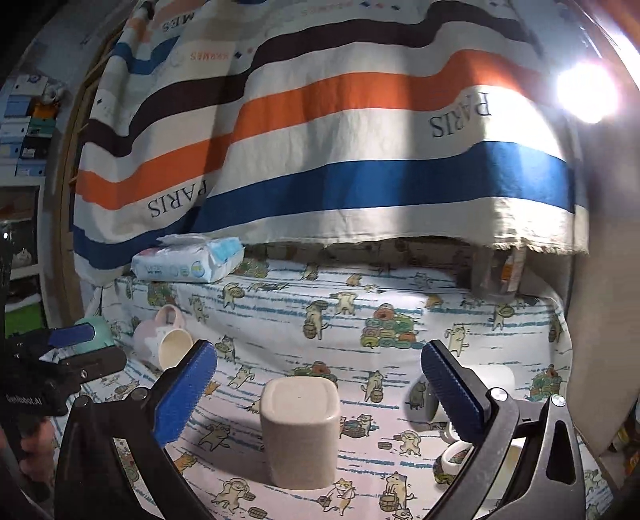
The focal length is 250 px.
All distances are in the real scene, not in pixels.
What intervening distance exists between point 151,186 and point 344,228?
341 mm

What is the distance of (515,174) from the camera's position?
18.4cm

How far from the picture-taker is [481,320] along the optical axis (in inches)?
10.97

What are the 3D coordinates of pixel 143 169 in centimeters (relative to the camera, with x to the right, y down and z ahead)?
(-30.3, -17.3, 31.6)

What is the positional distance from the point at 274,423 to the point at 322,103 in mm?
381

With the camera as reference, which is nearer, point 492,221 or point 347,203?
point 492,221

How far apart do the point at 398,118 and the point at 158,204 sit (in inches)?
16.70

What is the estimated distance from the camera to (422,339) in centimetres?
30.0

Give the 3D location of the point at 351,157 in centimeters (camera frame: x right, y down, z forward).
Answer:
(4.2, -14.8, 30.0)

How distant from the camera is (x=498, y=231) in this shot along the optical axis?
20.8 cm

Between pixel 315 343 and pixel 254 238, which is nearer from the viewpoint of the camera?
pixel 315 343

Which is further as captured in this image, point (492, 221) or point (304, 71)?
point (304, 71)

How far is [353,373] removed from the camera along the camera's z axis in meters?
0.329

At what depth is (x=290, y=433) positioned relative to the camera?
0.152m

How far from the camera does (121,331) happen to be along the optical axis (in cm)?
43.6

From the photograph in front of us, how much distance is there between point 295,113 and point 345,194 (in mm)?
157

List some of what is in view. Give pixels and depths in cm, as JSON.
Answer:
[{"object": "table", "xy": [500, 320], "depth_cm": 27.2}, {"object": "beige cup", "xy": [299, 432], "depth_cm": 15.3}]

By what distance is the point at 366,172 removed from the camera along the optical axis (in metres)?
0.305
